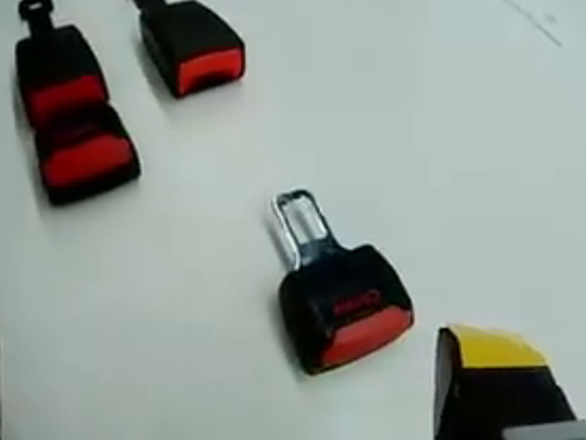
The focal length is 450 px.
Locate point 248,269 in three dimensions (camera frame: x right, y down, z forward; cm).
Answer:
(-2.1, 2.4, 21.2)

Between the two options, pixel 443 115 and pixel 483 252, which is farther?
pixel 443 115

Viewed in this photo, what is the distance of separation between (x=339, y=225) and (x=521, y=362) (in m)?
0.15

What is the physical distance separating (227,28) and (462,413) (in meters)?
0.25

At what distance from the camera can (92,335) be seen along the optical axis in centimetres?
17.9

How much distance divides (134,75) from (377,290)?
19.9 centimetres

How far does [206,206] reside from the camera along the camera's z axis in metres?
0.23

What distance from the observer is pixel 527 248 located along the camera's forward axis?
253 mm

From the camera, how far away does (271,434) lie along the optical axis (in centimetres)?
17.4

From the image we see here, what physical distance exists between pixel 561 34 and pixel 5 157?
55.9 cm

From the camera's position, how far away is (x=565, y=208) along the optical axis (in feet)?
0.91

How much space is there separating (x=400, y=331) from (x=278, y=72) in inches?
7.28

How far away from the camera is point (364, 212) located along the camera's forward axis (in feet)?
0.80

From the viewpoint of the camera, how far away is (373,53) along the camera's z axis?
32.2cm

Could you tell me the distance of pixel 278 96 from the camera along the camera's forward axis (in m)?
0.28

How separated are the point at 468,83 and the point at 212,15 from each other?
0.673 feet

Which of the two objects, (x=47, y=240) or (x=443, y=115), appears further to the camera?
(x=443, y=115)

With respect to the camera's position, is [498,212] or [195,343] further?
[498,212]

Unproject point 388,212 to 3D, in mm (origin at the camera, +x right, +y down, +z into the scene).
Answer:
(53, -3, 246)

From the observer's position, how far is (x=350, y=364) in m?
0.20

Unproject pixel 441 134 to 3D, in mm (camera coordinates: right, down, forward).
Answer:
(102, -54, 289)

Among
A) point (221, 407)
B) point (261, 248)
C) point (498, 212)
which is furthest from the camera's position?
point (498, 212)

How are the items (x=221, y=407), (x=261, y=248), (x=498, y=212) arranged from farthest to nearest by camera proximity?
(x=498, y=212) → (x=261, y=248) → (x=221, y=407)
